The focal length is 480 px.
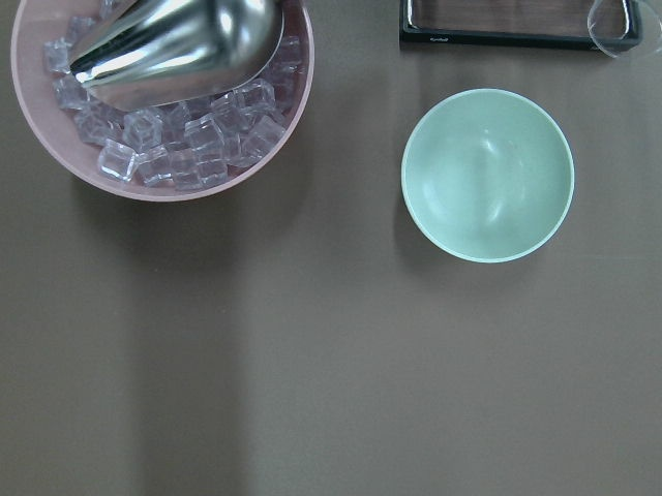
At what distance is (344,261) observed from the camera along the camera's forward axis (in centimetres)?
41.6

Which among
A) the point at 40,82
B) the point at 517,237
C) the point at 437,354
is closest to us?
the point at 40,82

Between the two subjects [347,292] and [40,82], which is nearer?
[40,82]

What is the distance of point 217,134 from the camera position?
357 millimetres

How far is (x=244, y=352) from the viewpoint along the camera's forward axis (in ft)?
1.338

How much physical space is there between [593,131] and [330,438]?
1.180 ft

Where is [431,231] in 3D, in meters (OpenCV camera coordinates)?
(0.080, -0.012, 0.384)

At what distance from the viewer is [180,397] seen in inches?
15.88

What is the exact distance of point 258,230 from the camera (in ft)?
1.355

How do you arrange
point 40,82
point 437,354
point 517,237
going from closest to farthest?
point 40,82 → point 517,237 → point 437,354

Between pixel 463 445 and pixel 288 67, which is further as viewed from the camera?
pixel 463 445

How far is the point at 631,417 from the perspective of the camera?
0.424 meters

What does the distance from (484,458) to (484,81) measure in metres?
0.333

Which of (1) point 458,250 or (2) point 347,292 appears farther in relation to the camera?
(2) point 347,292

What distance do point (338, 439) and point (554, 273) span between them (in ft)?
0.786

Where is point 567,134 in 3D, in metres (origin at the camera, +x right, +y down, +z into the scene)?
(0.212, -0.101, 0.432)

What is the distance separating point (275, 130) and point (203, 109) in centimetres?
5.8

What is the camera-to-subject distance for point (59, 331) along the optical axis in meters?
0.400

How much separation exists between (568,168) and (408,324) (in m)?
0.181

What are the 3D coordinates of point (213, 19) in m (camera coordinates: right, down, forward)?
(-0.077, -0.148, 0.311)

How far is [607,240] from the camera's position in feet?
1.409

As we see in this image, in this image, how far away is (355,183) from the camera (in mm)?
419

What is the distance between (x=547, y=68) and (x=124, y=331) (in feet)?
1.439
